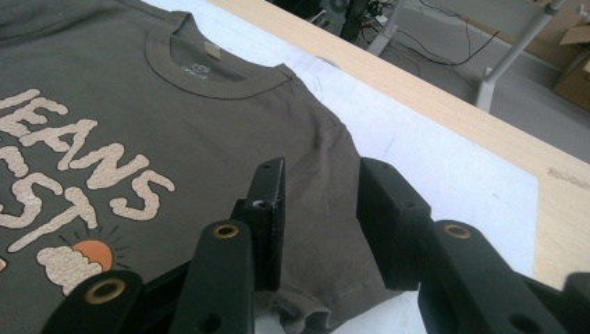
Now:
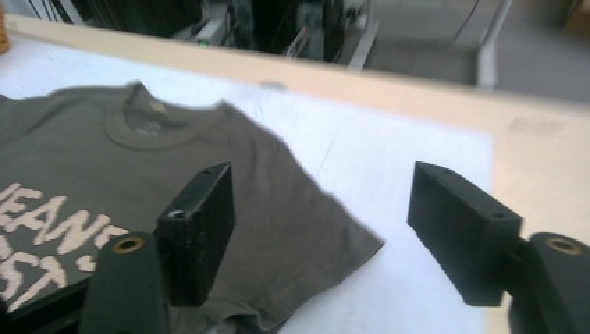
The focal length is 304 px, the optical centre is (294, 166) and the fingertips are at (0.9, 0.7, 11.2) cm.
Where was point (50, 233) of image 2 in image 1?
[78, 160]
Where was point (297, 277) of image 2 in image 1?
[362, 278]
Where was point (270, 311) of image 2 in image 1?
[335, 308]
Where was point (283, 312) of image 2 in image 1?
[348, 312]
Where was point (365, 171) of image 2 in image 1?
[423, 180]
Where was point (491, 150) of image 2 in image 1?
[537, 191]
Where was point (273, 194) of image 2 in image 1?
[333, 180]
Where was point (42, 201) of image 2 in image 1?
[69, 120]
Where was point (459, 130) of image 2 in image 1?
[511, 164]
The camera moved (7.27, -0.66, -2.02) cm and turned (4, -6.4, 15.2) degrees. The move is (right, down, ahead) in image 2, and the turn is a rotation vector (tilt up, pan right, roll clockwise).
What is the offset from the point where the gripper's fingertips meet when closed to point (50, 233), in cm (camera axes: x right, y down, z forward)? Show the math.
Same point in image 1: (78, 160)
Lens distortion: small
With the camera's turn undone = (78, 160) rotated by (-4, 6.4, -15.2) degrees = (132, 230)
Disparity in x = 132 - 50 = 82 px
Pixels from centre = 132 - 294 = -162 px
Depth = (focal length · move right - pixels from centre · move ahead) / disparity = (304 · 7.27 - (-162) · (-2.02)) / 82 = (2210.08 - 327.24) / 82 = 1882.84 / 82 = 23.0 cm
Right of the camera ≈ -18.7 cm
Down from the camera ≈ 5.1 cm
Offset = (right, down, depth) - fingertips = (-18.7, 5.1, 23.0) - (0.9, 0.7, 11.2) = (-19.6, 4.4, 11.8) cm
Between the fingers? no
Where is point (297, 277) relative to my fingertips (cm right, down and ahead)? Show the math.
Same point in image 1: (362, 278)
Lens distortion: small
With the camera's turn undone = (362, 278) rotated by (-4, 6.4, -15.2) degrees = (433, 279)
Disparity in x = 433 - 297 = 136 px
Pixels from centre = 433 - 294 = 139 px
Depth = (focal length · move right - pixels from centre · move ahead) / disparity = (304 · 7.27 - 139 · (-2.02)) / 136 = (2210.08 - (-280.78)) / 136 = 2490.86 / 136 = 18.3 cm
Right of the camera = (x - centre x) · depth / focal length = (297 - 294) · 18.3 / 304 = 0.2 cm
Down from the camera = (y - centre y) · depth / focal length = (277 - 166) · 18.3 / 304 = 6.7 cm
Offset = (right, down, depth) - fingertips = (0.2, 6.7, 18.3) - (0.9, 0.7, 11.2) = (-0.7, 6.0, 7.1) cm
Between the fingers? no
